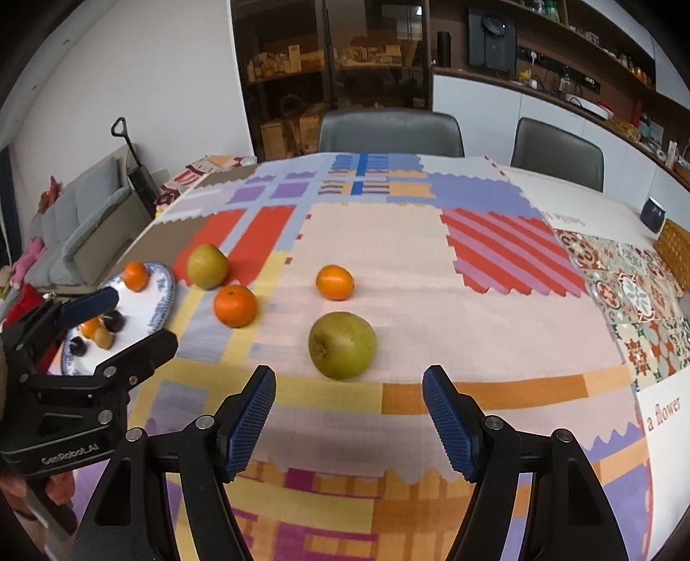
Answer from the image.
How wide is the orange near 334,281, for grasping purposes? 0.036 meters.
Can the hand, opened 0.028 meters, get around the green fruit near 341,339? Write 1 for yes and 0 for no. 0
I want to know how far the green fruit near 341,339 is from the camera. 0.170 meters.
